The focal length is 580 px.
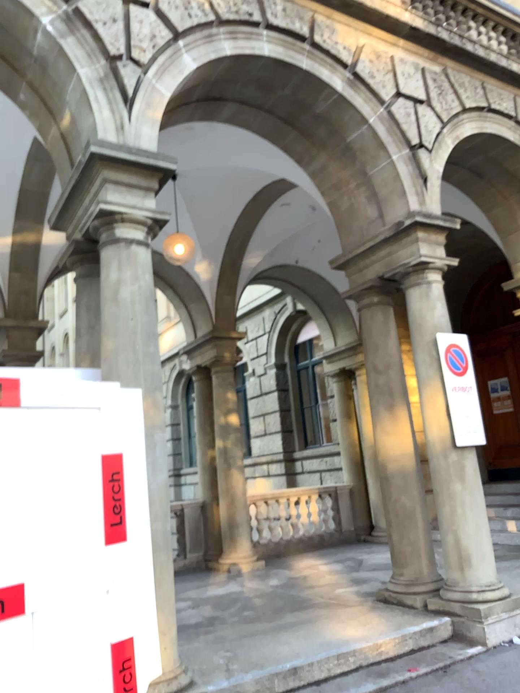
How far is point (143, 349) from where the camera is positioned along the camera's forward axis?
381 centimetres

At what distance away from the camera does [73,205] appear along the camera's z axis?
14.8ft

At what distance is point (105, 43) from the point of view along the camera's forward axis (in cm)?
414

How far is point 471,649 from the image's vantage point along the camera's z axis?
177 inches

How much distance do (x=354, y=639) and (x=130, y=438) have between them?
2455 millimetres

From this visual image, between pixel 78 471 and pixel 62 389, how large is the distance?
45cm

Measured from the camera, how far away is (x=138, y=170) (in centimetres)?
398

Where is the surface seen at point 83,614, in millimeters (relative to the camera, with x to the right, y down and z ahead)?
(-903, 1423, 3004)

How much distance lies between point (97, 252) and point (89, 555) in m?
1.95

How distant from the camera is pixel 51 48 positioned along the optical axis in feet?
13.8

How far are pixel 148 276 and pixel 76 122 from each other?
62.2 inches

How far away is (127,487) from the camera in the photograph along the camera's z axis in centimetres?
336

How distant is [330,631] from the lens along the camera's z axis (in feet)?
15.1

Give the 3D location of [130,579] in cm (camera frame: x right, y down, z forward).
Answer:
(-73, 136, 330)

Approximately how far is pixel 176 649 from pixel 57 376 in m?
2.34

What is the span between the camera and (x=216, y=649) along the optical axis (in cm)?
426

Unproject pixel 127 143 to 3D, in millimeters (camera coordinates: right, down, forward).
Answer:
(-917, -1364, 4055)
